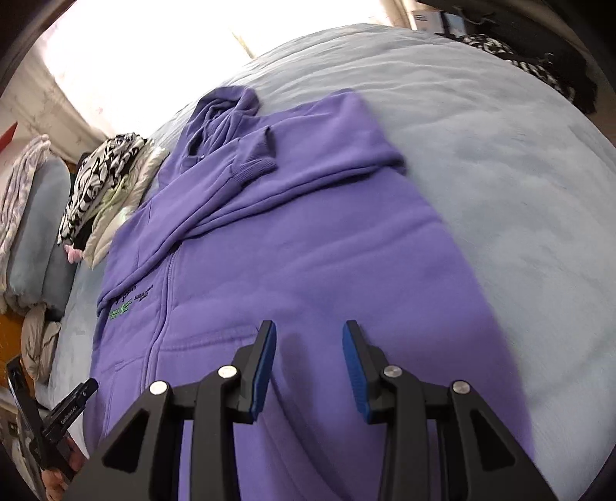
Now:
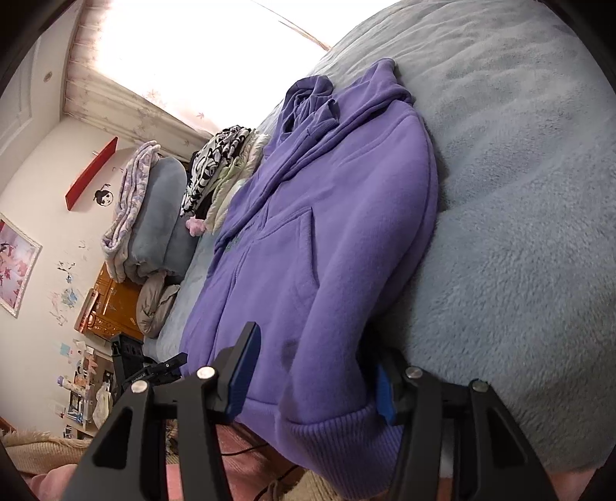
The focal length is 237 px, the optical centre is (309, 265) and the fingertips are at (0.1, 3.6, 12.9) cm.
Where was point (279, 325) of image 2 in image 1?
out of view
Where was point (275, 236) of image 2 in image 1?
[197, 358]
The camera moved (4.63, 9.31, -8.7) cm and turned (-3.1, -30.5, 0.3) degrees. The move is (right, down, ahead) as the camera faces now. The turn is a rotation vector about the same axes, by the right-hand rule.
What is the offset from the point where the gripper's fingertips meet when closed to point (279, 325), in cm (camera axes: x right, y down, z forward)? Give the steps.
Match in image 1: out of view, so can't triangulate
Depth ≈ 14.3 cm
Right of the camera = (x - centre x) * depth / focal length = (279 - 309) * 14.3 / 237 = -1.8 cm
Down from the camera = (y - centre y) * depth / focal length = (325 - 265) * 14.3 / 237 = 3.6 cm
Offset = (right, down, depth) - fingertips = (-1.8, 3.6, 14.3) - (0.1, 3.6, 12.9) = (-1.9, 0.0, 1.4) cm
Is that point where the fingertips would close? maybe
